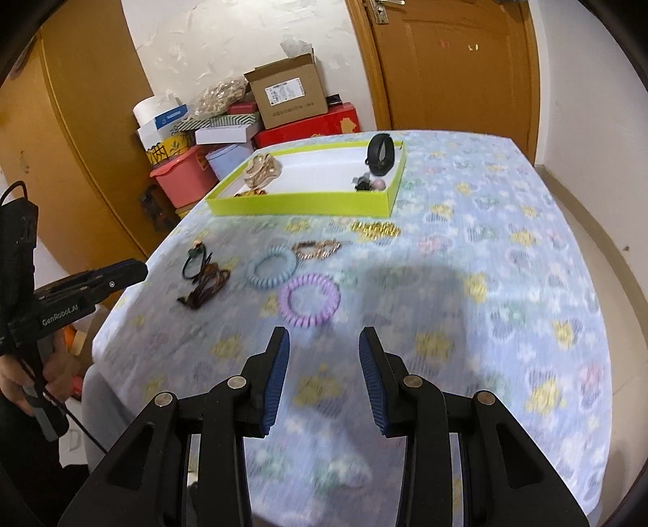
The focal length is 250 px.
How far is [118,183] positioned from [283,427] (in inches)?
38.53

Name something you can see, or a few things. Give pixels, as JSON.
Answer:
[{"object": "glittering gold metal chain", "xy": [375, 230]}]

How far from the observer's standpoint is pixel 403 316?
176 mm

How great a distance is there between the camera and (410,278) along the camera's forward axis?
196 millimetres

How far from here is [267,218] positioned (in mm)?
314

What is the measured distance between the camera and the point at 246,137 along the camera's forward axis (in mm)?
750

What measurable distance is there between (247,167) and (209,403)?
39.9 centimetres

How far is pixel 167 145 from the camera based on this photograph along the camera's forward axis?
72.4 centimetres

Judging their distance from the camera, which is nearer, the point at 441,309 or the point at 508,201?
the point at 441,309

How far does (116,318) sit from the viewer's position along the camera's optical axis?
26.6 centimetres

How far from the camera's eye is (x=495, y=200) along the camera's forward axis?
23.3 centimetres

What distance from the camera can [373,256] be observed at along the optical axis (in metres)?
0.22

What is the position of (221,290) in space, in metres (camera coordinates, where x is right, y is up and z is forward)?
(-0.106, -0.020, 0.244)

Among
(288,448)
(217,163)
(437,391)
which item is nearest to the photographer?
(437,391)

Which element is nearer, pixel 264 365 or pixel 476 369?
pixel 264 365

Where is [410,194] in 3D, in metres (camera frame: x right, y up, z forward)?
(0.105, 0.092, 0.275)

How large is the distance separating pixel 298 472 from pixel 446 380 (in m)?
0.11

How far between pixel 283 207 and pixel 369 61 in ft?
2.92
